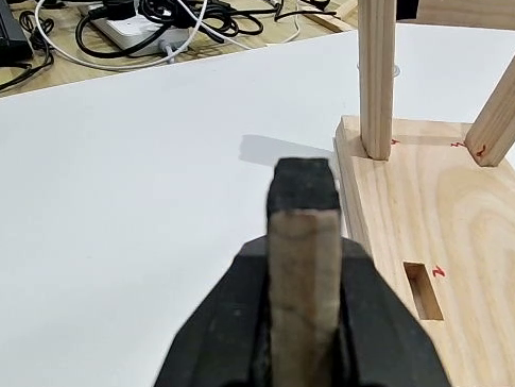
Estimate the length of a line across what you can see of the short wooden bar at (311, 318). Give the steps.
Physical size ≈ 1.3 cm
Edges: (270, 318), (338, 318)
Apparent size = 338 - 270 = 68 px
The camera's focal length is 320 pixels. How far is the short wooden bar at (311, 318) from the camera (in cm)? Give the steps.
Distance = focal length · physical size / apparent size = 320 · 1.3 / 68 = 6.1 cm
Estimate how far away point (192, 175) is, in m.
0.270
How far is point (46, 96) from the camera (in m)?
0.325
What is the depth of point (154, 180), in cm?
26.1
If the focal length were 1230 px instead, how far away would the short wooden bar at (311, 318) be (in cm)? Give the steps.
Distance = focal length · physical size / apparent size = 1230 · 1.3 / 68 = 23.5 cm
